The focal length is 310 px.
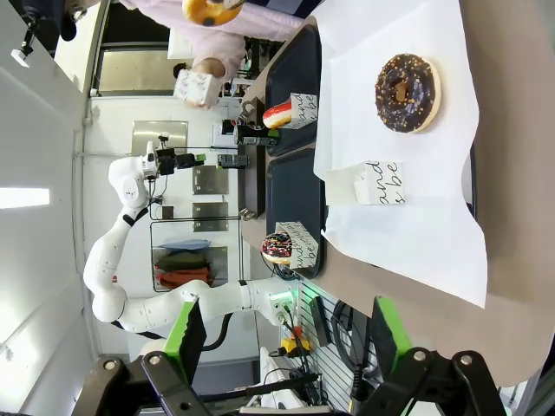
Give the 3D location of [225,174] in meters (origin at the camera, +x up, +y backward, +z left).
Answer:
(0.497, -3.862, 0.707)

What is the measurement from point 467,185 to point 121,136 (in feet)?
12.278

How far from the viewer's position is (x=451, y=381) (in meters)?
0.081

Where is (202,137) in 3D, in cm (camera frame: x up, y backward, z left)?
(93.6, -366.5, 96.2)

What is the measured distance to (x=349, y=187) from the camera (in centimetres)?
42.2

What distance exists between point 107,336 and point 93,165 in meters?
2.152

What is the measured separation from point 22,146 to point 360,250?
2576 millimetres

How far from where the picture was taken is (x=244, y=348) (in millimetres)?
3953

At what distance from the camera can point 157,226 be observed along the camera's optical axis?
3.613 metres

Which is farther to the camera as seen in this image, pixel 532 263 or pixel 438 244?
pixel 438 244

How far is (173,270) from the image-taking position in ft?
12.251

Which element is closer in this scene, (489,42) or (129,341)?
(489,42)

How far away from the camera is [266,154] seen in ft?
2.919

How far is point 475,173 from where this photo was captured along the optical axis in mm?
260

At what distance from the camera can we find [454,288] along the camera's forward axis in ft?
0.861

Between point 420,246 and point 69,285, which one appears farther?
point 69,285

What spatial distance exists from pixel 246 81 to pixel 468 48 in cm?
285.7

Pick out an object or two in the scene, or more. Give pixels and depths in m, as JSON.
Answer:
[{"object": "paper", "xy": [408, 217], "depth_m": 0.343}]
